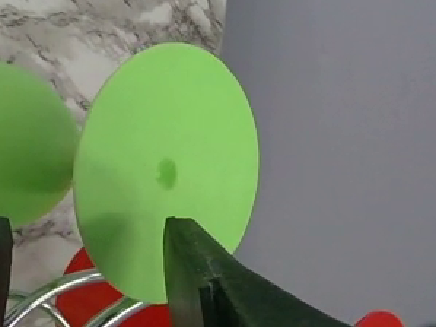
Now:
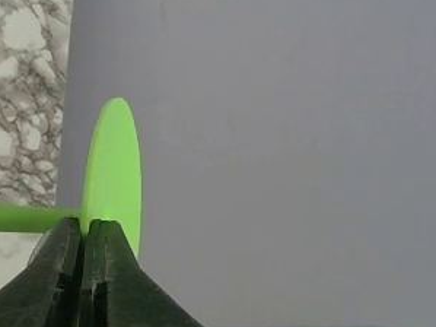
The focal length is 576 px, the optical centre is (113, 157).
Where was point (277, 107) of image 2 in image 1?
out of view
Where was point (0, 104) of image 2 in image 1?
hidden
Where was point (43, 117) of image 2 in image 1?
hidden
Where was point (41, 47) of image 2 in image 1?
out of view
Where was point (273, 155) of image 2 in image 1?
out of view
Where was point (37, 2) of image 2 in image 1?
out of view
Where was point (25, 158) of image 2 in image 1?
hidden
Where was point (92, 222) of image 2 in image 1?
on the gripper
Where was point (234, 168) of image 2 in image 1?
[403, 127]
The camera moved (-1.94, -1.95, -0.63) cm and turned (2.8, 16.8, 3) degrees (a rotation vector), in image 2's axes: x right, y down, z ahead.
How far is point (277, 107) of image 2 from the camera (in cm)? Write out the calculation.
Match in image 1: out of view, so can't triangulate
Depth ~ 52.1 cm
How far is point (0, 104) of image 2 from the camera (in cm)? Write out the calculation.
Match in image 1: hidden, so can't triangulate
Depth ~ 48.9 cm
